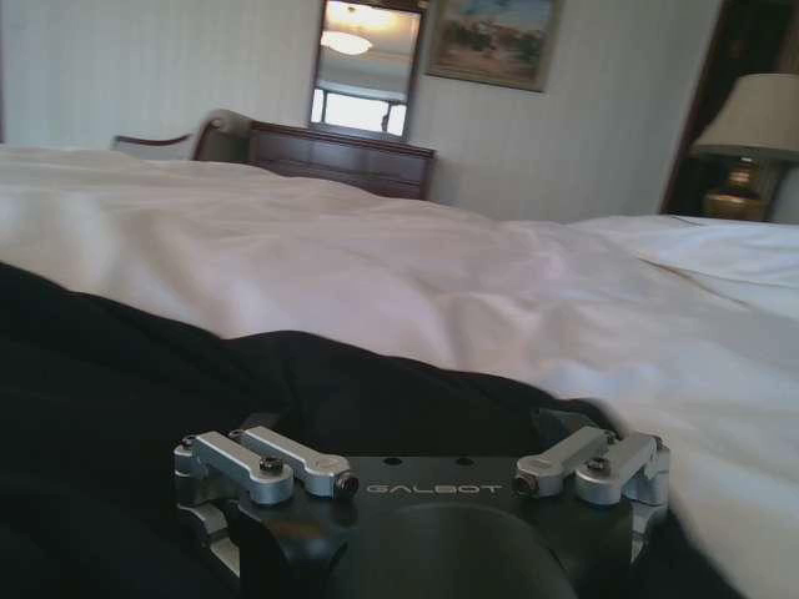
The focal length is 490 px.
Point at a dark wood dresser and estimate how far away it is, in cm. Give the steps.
Location: (390, 169)
Edges: (250, 146), (429, 176)
Span in pixels = sqrt((429 - 250)^2 + (176 - 146)^2) = 181 px
True span: about 114.8 cm
Distance from the camera = focal length * true span / span in pixels = 490 * 114.8 / 181 = 310.8 cm
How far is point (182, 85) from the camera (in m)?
3.483
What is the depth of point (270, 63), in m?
3.386
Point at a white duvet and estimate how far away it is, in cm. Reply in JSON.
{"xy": [662, 317], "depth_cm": 35.5}
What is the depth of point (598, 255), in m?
0.679
